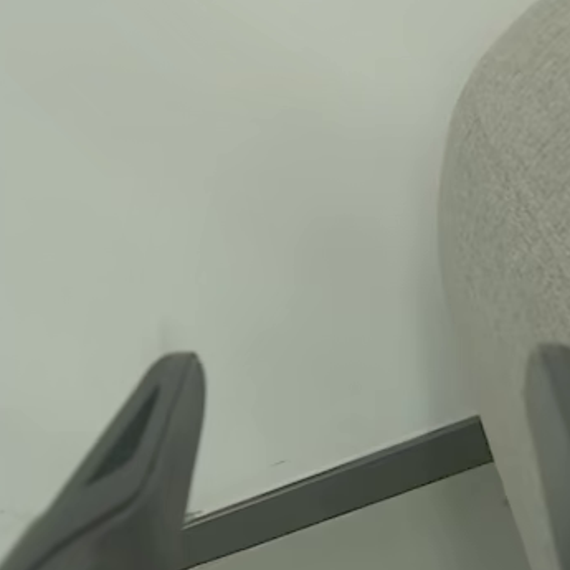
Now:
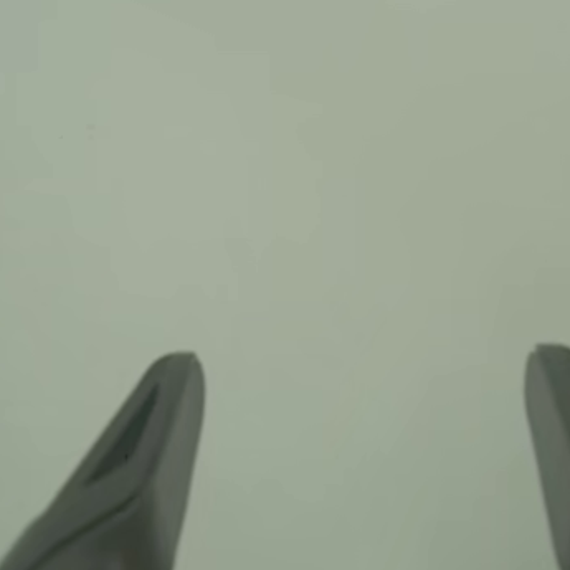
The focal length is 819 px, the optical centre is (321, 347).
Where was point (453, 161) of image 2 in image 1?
out of view
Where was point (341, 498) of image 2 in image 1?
out of view
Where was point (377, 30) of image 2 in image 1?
out of view
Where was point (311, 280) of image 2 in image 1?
out of view
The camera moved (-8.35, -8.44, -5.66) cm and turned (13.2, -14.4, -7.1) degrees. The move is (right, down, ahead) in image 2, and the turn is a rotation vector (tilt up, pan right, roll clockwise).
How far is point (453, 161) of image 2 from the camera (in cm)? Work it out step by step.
In image 1: out of view, so can't triangulate
Estimated depth ≈ 38.0 cm
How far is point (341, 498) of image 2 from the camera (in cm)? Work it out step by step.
In image 1: out of view, so can't triangulate
Estimated depth ≈ 48.8 cm
